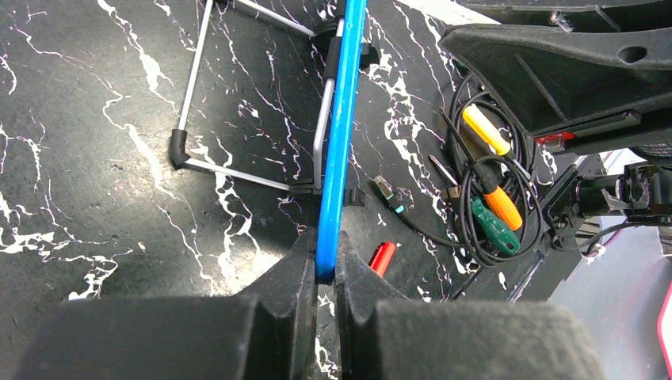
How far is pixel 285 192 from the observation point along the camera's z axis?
0.31m

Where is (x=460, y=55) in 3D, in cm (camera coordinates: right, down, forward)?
(7.1, -7.5, 18.3)

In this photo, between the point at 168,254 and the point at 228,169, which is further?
the point at 228,169

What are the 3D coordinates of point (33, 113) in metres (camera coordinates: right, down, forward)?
(-0.196, -0.053, 0.224)

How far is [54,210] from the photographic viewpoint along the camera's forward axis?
0.23 m

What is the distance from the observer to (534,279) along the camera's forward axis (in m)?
0.48

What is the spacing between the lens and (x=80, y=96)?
0.778ft

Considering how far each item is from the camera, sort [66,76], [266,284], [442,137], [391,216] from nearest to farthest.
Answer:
[266,284], [66,76], [391,216], [442,137]

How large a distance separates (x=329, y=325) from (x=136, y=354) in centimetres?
29.9

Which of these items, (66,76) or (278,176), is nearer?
(66,76)

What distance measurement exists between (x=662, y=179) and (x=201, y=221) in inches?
21.50

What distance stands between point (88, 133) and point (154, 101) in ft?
0.17

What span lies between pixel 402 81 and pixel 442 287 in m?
0.24

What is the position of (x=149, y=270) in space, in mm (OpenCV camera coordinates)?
(-132, 56, 250)

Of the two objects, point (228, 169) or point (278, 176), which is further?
point (278, 176)

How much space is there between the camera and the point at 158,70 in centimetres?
26.3

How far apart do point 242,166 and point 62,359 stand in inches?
10.22

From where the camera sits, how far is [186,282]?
26.1 cm

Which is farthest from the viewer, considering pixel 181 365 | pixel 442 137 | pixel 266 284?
pixel 442 137

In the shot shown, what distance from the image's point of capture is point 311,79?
32.9 centimetres

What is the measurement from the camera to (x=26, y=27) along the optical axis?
22.6 cm

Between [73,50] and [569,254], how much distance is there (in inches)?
25.84

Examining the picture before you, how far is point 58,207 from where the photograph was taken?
226 millimetres
